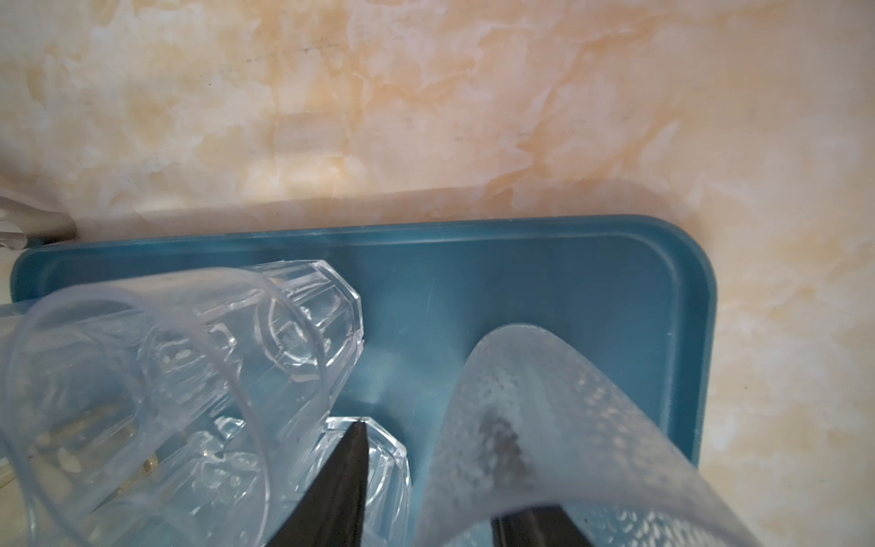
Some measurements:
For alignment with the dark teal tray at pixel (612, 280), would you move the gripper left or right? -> right
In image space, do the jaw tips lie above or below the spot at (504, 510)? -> above
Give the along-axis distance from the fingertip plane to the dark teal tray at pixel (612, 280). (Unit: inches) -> around 2.2 in
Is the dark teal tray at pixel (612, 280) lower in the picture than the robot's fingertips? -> no
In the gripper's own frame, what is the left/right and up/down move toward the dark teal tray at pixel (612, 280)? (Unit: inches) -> 3.2 in to the right, 0.8 in up
